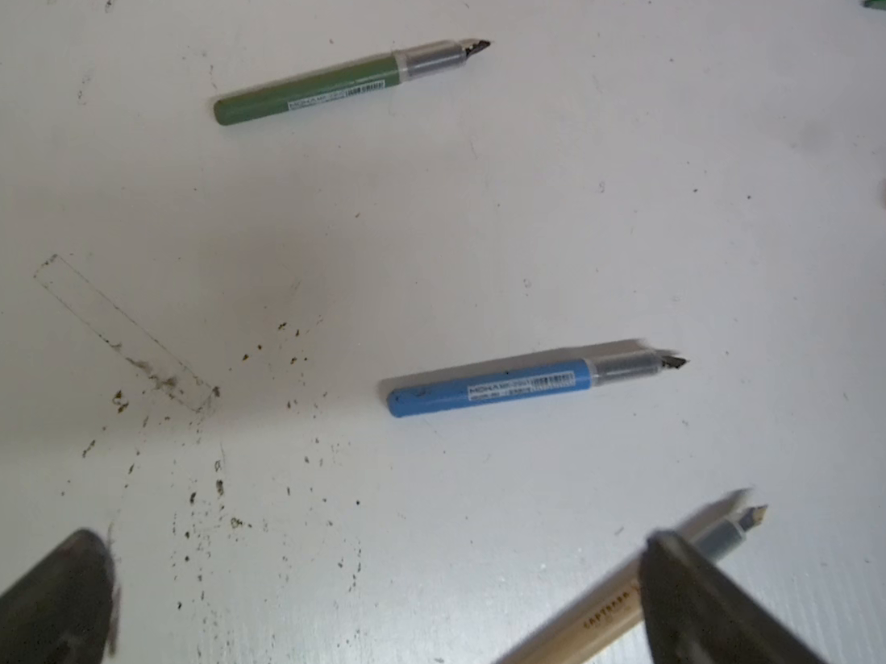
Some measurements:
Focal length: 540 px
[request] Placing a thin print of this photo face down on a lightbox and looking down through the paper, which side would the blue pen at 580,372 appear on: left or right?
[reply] left
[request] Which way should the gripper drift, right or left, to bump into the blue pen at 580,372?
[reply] right
